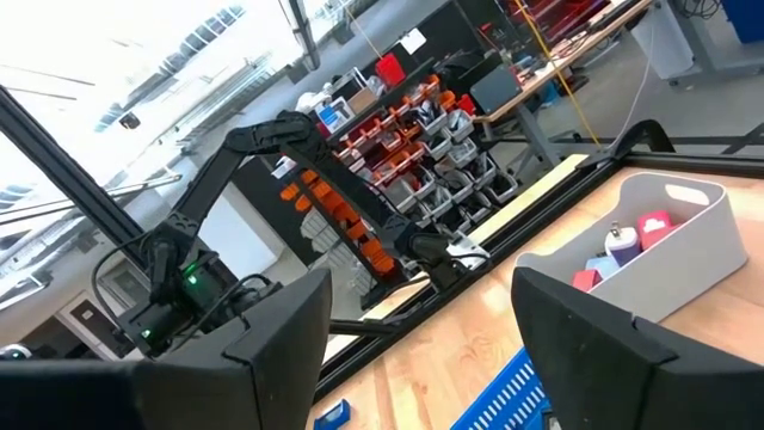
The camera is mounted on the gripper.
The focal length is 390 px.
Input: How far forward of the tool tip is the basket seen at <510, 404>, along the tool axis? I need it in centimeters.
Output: 19.7 cm along the approach axis.
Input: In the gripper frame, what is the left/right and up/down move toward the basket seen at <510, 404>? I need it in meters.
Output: Move the gripper 0.117 m right and 0.255 m down.
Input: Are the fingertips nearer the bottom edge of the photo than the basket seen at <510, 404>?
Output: No.
